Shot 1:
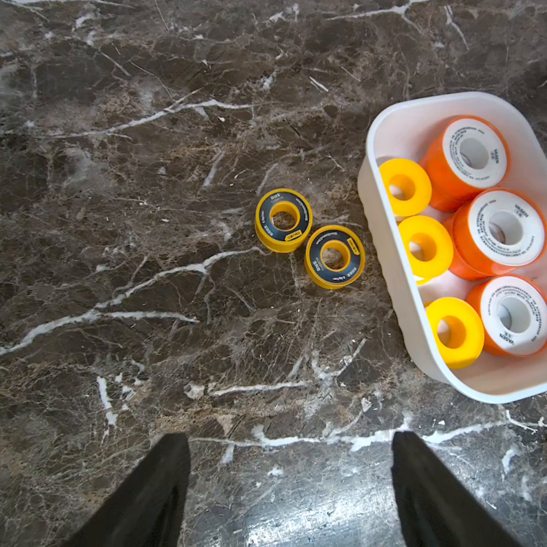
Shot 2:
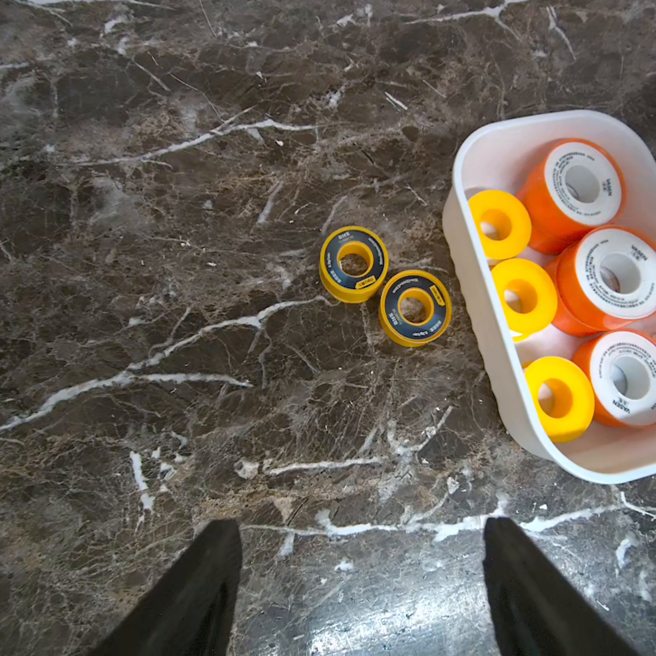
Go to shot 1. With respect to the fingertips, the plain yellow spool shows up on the right side of the frame.
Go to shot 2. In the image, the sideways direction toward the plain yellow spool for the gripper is right.
